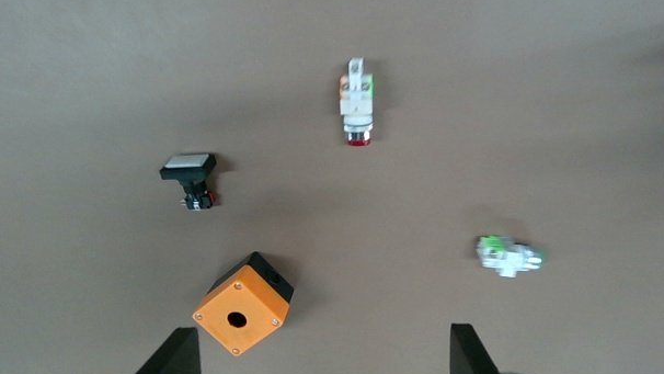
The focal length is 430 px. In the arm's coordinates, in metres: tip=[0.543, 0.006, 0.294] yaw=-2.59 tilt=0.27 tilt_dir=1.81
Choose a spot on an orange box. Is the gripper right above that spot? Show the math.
Orange box: at (244, 306)
Going straight down, the gripper lands at: (366, 143)
Error right in the image ≈ -0.129 m
Error up in the image ≈ -0.168 m
Image right, in the arm's axes = (cos(yaw), sin(yaw)) = (cos(-2.59), sin(-2.59)) = (-0.852, -0.524)
Image up, in the arm's axes = (-sin(yaw), cos(yaw)) = (0.524, -0.852)
Move = error right × image right + error up × image up = -0.129 × (-0.852, -0.524) + (-0.168) × (0.524, -0.852) = (0.022, 0.211) m
New position = tip + move = (0.543, 0.006) + (0.022, 0.211) = (0.565, 0.217) m
Length of the move = √(0.022² + 0.211²) = 0.212 m
Lined up (within 0.02 m)? 0.212 ≥ 0.02, so no
